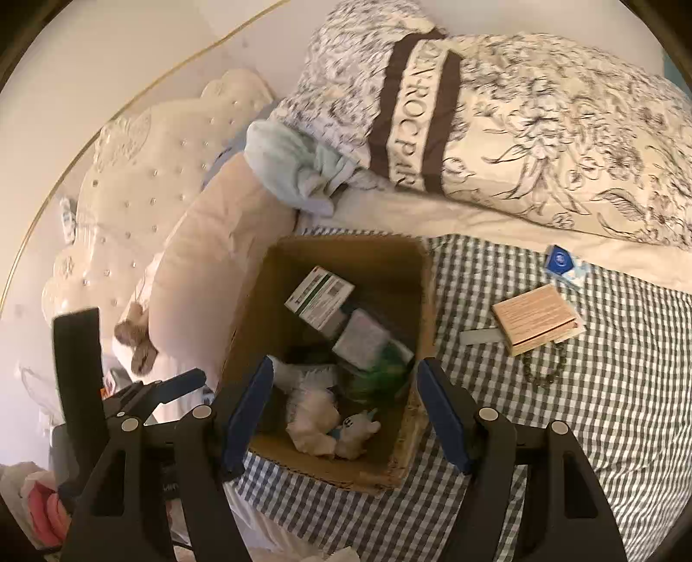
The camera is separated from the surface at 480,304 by 38.6 centimeters.
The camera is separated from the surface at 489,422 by 6.8 centimeters.
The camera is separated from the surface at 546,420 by 24.4 centimeters.
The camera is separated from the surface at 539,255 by 36.4 centimeters.
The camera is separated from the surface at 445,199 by 51.8 centimeters.
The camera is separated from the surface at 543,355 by 29.3 centimeters.
